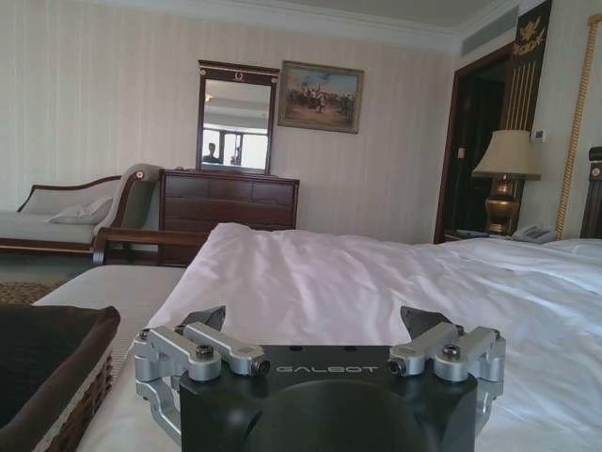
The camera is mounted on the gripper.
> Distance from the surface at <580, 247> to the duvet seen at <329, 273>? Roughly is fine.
Approx. 154 centimeters.
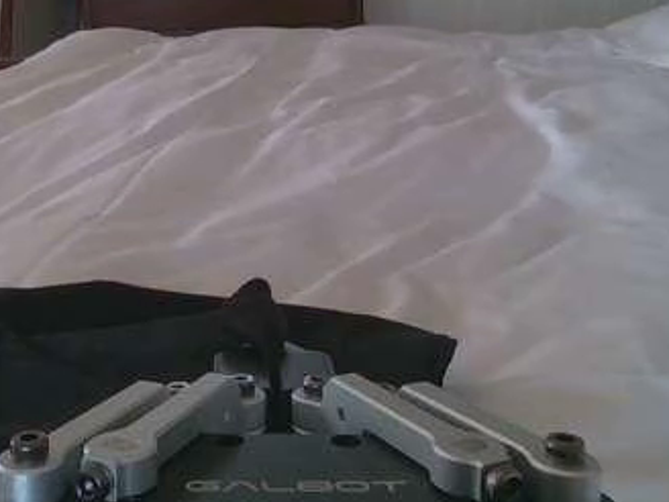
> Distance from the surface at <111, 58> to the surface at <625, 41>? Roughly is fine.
Approx. 90 centimeters.
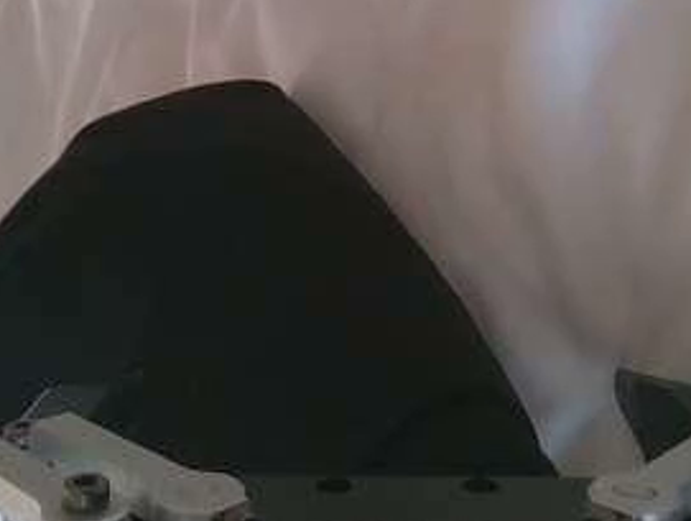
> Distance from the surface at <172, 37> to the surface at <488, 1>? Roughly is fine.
Approx. 21 centimeters.
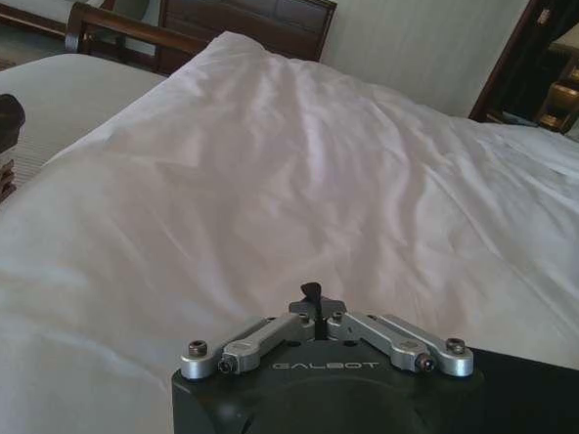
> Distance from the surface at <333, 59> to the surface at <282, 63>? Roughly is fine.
Approx. 224 centimeters.
